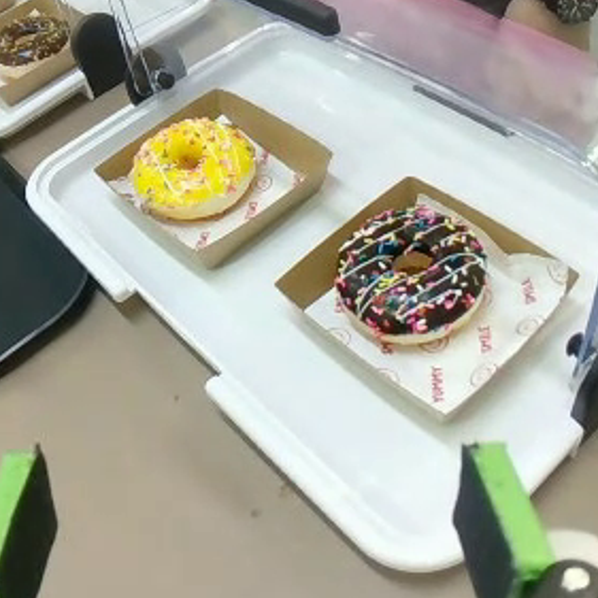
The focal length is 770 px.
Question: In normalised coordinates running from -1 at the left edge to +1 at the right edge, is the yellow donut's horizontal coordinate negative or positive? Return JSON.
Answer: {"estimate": "negative"}

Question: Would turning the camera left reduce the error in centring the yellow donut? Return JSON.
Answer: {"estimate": "yes"}

